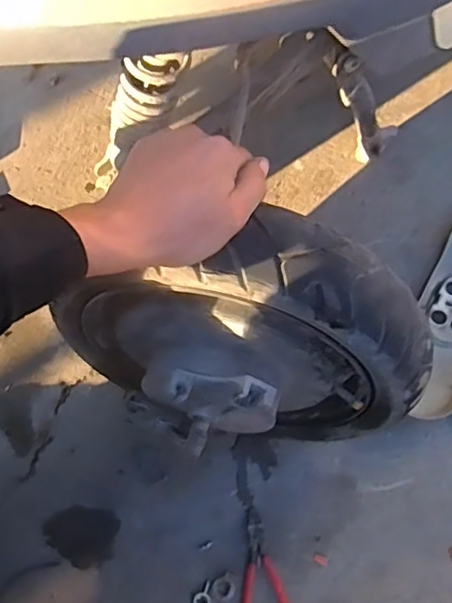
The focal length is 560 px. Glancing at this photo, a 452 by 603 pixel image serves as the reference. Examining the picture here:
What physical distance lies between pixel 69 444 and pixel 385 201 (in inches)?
20.21

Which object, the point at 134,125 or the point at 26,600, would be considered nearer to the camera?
the point at 134,125

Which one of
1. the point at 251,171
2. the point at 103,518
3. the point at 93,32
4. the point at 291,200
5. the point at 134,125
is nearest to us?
the point at 93,32

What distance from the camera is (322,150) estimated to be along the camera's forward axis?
794mm

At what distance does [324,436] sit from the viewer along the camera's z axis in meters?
0.578

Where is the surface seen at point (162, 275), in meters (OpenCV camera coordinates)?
(-0.046, -0.017, 0.396)

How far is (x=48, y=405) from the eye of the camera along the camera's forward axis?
0.665m

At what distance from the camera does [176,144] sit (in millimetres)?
379

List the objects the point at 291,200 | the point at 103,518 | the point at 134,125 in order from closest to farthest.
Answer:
the point at 134,125, the point at 103,518, the point at 291,200

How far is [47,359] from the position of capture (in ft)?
2.263

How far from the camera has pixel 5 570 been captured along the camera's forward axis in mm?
585

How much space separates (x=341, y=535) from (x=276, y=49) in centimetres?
51.2

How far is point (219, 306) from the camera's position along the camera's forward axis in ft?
1.442

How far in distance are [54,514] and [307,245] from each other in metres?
0.449

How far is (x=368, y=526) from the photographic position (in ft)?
2.118

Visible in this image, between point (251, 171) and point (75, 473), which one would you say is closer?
point (251, 171)

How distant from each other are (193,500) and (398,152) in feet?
1.721

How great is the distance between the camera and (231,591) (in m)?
0.601

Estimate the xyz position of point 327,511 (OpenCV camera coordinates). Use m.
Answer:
(0.114, 0.244, 0.642)

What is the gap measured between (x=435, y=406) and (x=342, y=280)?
1.123 ft

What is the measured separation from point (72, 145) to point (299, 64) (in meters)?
0.367

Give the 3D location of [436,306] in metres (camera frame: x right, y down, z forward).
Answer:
(0.251, 0.011, 0.720)
